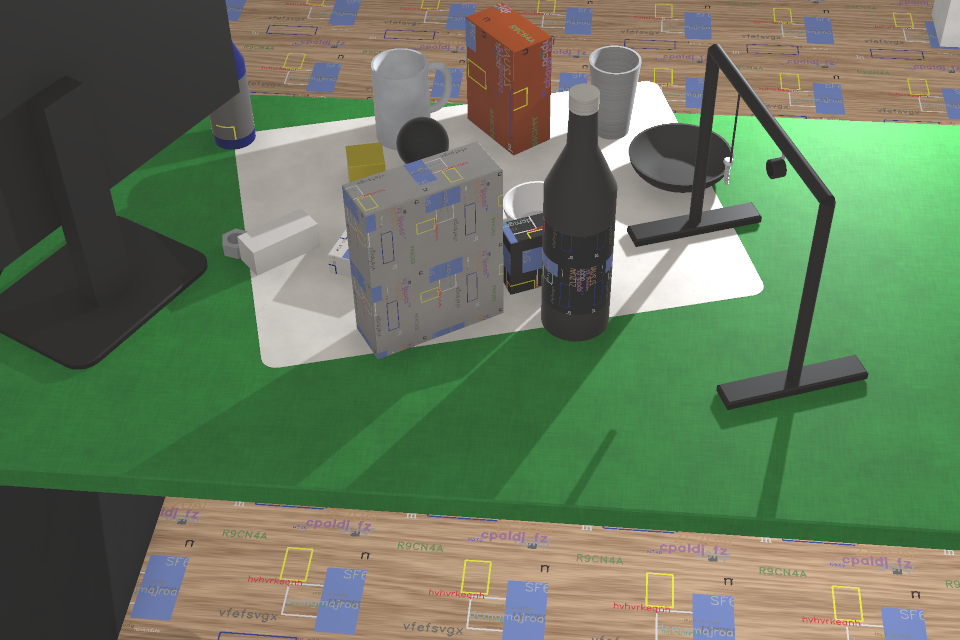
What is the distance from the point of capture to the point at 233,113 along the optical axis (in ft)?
5.820

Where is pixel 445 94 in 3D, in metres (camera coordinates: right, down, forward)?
(-0.045, -0.293, 1.819)

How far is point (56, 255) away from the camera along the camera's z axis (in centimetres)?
164.7

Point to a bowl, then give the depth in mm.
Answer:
(675, 156), 1779 mm

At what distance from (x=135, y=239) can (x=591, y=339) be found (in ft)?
1.834

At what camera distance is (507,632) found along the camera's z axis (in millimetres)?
2163

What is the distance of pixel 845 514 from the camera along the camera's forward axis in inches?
53.58

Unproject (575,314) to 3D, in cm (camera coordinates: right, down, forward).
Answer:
(10.3, -0.6, 151.4)

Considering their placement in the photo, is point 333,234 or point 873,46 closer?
point 333,234

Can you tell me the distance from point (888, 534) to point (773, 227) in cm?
45.7

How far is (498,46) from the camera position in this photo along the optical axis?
5.607 feet

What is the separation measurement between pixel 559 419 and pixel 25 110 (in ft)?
2.056

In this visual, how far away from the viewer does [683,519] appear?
137.0cm

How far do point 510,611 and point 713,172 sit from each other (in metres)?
0.816

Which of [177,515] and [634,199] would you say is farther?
[177,515]

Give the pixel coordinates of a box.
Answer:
(508, 78)

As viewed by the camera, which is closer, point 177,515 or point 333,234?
point 333,234

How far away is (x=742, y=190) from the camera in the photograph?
1.733m

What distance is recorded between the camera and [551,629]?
7.105ft
